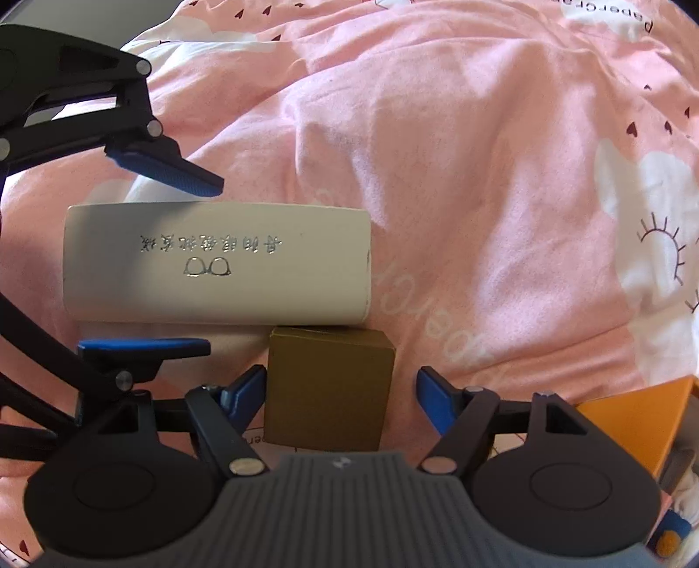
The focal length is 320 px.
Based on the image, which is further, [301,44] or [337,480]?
[301,44]

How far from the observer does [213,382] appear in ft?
0.54

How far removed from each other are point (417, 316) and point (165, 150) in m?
0.15

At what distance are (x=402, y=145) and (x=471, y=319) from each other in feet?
0.33

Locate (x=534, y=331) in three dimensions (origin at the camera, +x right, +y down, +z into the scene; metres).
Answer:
(0.100, 0.020, 0.151)

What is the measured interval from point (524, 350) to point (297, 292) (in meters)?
0.12

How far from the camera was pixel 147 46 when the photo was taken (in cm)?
24.5

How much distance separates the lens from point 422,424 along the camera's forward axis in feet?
0.54

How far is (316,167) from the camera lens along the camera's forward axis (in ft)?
0.54

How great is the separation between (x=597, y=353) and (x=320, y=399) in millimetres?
163

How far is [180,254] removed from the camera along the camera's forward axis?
0.13m

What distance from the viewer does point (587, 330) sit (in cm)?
14.7

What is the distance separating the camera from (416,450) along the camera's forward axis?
0.535 ft

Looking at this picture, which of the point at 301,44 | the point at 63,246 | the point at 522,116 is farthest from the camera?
the point at 301,44

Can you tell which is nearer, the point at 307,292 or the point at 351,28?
the point at 307,292

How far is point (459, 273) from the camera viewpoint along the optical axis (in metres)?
0.17

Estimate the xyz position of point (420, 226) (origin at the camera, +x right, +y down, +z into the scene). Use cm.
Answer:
(4.0, -3.5, 16.6)

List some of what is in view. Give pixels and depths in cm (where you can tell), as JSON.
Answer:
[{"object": "orange storage box", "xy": [634, 420]}, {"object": "brown box", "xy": [328, 389], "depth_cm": 14.8}]
